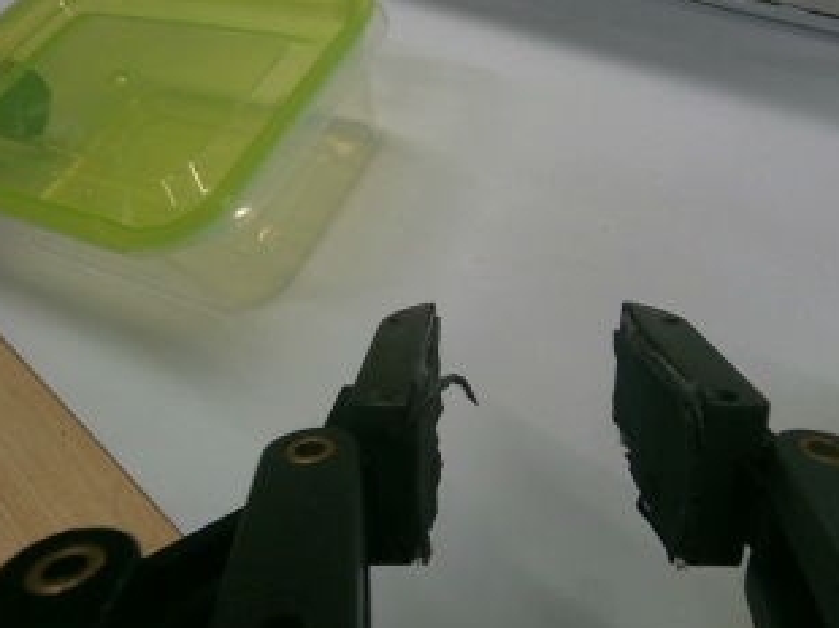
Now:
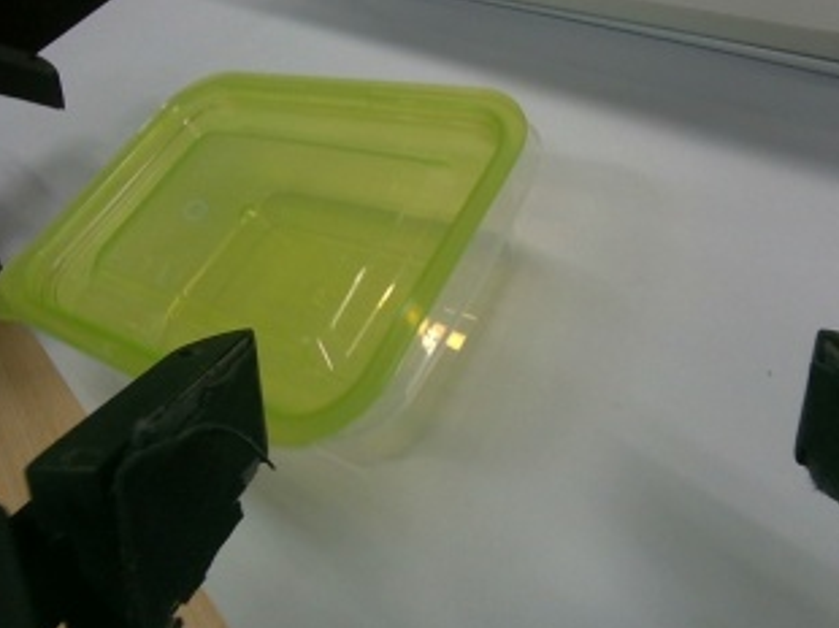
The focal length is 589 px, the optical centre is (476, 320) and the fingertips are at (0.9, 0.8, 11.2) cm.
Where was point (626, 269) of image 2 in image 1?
[475, 149]
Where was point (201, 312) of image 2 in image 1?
[85, 182]
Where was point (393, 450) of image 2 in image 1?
[253, 298]
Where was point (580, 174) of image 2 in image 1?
[439, 71]
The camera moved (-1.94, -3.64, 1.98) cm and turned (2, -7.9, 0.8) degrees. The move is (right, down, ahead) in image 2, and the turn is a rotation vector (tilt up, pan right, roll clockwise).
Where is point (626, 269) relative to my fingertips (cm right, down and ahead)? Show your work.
Match in image 1: (475, 149)
Lens distortion: small
With the camera's turn undone = (475, 149) rotated by (-2, 7.9, -0.8) degrees = (554, 169)
Shift in y = 169 − 269 = -100 px
Pixels from centre = 169 − 320 = -151 px
Depth = (focal length × move down − pixels from centre × move ahead) / shift = (589 × (-3.64) − (-151) × 1.98) / (-100) = (-2143.96 − (-298.98)) / (-100) = -1844.98 / (-100) = 18.4 cm
Right of the camera = (x − centre x) × depth / focal length = (626 − 476) × 18.4 / 589 = 4.7 cm
Down from the camera = (y − centre y) × depth / focal length = (269 − 320) × 18.4 / 589 = -1.6 cm
Offset = (right, down, depth) − fingertips = (4.7, -1.6, 18.4) − (0.9, 0.8, 11.2) = (3.8, -2.4, 7.2) cm
Would the fingertips close on that exact spot? no
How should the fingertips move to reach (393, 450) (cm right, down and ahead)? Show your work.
Match in image 1: (253, 298)
Lens distortion: small
With the camera's turn undone = (253, 298) rotated by (-2, 7.9, -0.8) degrees = (342, 322)
Shift in y = 322 − 450 = -128 px
Pixels from centre = 322 − 320 = 2 px
Depth = (focal length × move down − pixels from centre × move ahead) / shift = (589 × (-3.64) − 2 × 1.98) / (-128) = (-2143.96 − 3.96) / (-128) = -2147.92 / (-128) = 16.8 cm
Right of the camera = (x − centre x) × depth / focal length = (393 − 476) × 16.8 / 589 = -2.4 cm
Down from the camera = (y − centre y) × depth / focal length = (450 − 320) × 16.8 / 589 = 3.7 cm
Offset = (right, down, depth) − fingertips = (-2.4, 3.7, 16.8) − (0.9, 0.8, 11.2) = (-3.3, 2.9, 5.6) cm
Would the fingertips close on that exact spot? no
